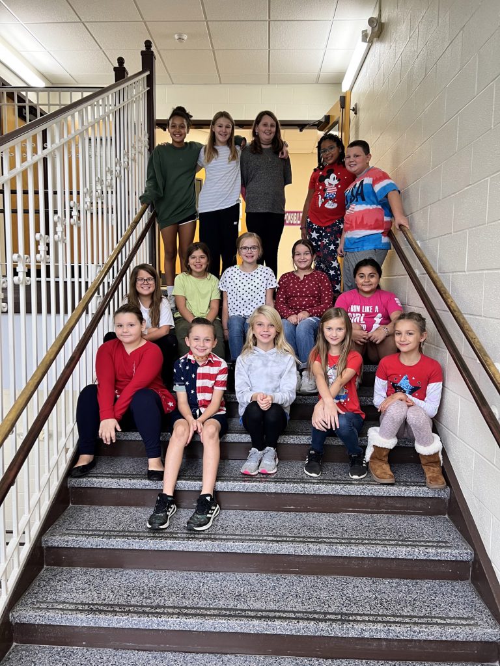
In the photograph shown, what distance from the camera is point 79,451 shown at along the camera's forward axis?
2.36 m

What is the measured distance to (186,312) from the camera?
3.00 m

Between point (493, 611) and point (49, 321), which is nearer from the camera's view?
point (493, 611)

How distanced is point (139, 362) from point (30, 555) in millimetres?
898

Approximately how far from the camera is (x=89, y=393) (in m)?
2.32

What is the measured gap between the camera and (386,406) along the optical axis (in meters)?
2.26

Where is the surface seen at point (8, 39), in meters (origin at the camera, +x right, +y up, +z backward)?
(-2.19, 2.67, -4.73)

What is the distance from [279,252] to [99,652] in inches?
255

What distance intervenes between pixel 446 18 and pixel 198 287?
1805 millimetres

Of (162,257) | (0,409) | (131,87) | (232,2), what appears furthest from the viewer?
(162,257)

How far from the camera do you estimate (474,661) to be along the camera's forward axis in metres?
1.67

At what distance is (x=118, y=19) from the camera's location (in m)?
4.35

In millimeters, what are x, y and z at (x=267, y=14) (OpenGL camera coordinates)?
(145, 2578, -4215)

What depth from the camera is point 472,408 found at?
1.97m

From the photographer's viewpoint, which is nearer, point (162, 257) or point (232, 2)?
point (232, 2)

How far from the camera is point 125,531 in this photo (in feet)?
6.60

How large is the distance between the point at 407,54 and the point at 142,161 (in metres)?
1.77

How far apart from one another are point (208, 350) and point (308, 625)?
46.3 inches

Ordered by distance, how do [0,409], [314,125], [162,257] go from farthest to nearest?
[162,257] → [314,125] → [0,409]

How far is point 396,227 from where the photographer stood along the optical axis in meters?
2.79

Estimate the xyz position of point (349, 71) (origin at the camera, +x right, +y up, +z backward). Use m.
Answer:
(0.98, 2.58, -5.12)

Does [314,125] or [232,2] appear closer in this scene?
[232,2]

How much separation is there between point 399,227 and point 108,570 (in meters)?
2.06
